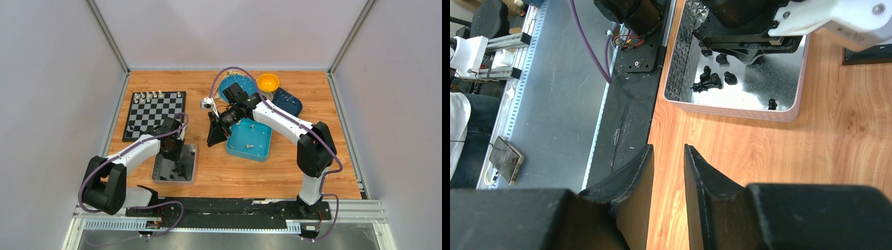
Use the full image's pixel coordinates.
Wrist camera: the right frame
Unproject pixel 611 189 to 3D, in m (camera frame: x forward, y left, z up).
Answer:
(0.074, 0.019, -0.022)

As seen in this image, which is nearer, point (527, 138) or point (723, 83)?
point (723, 83)

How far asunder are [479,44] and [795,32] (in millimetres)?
983

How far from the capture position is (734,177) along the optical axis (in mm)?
298

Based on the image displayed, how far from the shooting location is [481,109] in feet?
2.805

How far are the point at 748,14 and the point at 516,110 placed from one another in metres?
0.666

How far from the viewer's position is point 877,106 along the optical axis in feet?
0.779

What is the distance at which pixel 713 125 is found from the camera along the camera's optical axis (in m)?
0.328

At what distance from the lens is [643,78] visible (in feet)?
1.357

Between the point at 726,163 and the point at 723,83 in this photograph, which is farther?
the point at 723,83

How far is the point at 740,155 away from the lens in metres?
0.300

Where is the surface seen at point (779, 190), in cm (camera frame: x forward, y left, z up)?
(3.3, -1.7, -1.0)

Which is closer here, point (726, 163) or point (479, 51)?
point (726, 163)

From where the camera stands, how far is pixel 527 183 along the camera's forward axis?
0.529 meters

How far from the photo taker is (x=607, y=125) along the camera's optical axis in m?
0.432

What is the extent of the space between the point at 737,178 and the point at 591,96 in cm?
33.9

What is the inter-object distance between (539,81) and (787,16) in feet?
2.000
